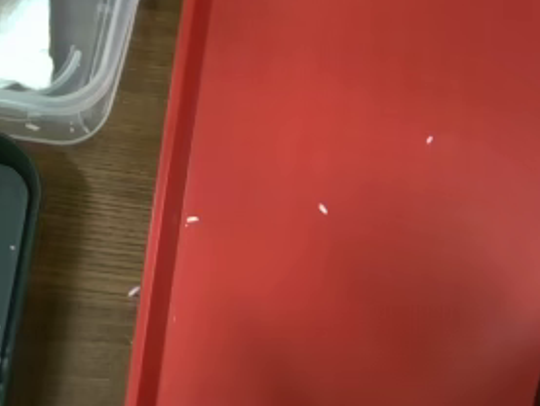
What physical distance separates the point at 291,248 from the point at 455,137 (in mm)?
107

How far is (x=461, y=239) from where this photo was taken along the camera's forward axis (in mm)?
336

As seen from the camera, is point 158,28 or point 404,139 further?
point 404,139

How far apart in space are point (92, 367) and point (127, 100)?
12.6 centimetres

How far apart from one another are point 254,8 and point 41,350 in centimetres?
19.2

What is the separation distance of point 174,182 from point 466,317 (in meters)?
0.17

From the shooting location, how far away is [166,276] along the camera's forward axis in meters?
0.30

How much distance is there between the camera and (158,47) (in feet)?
1.00

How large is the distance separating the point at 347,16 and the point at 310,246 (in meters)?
0.12

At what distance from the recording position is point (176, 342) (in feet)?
0.98

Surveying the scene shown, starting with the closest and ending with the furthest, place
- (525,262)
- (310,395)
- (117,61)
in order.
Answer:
(117,61)
(310,395)
(525,262)

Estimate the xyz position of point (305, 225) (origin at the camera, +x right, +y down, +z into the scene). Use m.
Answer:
(0.017, 0.011, 0.316)

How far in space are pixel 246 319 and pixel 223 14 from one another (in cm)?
14.9

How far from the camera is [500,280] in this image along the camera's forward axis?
13.40 inches

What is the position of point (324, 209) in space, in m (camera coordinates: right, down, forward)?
(0.027, 0.003, 0.319)

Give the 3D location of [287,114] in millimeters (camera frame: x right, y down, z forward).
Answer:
(8, -45, 316)

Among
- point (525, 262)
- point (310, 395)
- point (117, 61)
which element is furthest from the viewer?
point (525, 262)

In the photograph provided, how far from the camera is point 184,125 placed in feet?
0.98

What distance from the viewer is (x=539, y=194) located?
349mm

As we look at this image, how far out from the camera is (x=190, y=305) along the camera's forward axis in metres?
0.30

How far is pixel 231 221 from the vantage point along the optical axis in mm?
307

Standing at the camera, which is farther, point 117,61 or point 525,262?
point 525,262

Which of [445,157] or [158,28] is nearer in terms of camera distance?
[158,28]
